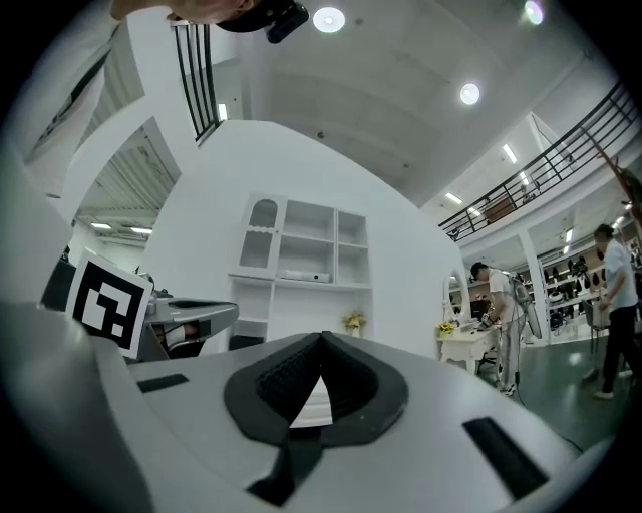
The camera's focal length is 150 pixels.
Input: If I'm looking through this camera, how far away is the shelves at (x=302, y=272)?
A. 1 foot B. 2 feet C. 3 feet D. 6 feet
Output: C
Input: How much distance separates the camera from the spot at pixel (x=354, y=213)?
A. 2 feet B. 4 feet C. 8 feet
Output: B
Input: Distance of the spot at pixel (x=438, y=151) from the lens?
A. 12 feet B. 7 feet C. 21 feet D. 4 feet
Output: A
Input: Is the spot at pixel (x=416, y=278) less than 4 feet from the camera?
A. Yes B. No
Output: B
